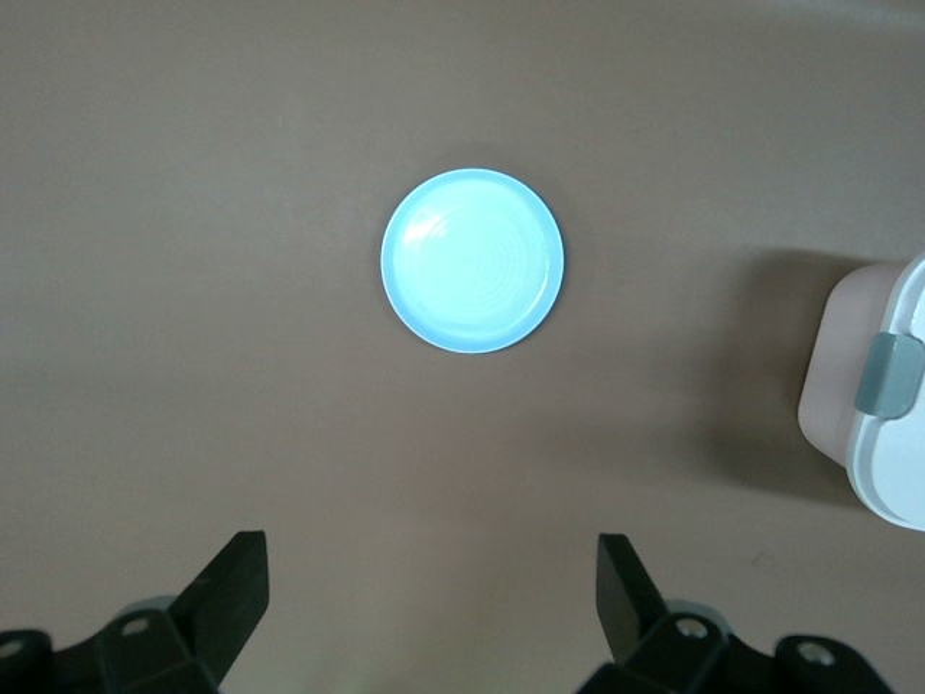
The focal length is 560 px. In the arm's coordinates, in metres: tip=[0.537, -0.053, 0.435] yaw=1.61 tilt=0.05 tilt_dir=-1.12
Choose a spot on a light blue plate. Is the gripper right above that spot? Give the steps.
Light blue plate: pixel (473, 259)
Spot straight below the gripper: (478, 366)
Offset right in the picture: about -0.003 m
Offset up in the picture: about 0.112 m
Picture right, in the arm's axes = (cos(yaw), sin(yaw)) = (cos(1.61), sin(1.61)) = (-0.039, 0.999)
Picture up, in the arm's axes = (-sin(yaw), cos(yaw)) = (-0.999, -0.039)
Move = offset right * picture right + offset up * picture up = -0.003 * (-0.039, 0.999) + 0.112 * (-0.999, -0.039) = (-0.112, -0.007) m
Goal = tip + move = (0.537, -0.053) + (-0.112, -0.007) = (0.425, -0.060) m
Distance to move = sqrt((-0.112)^2 + (-0.007)^2) = 0.112 m
Lined up (within 0.02 m)? 0.112 >= 0.02, so no
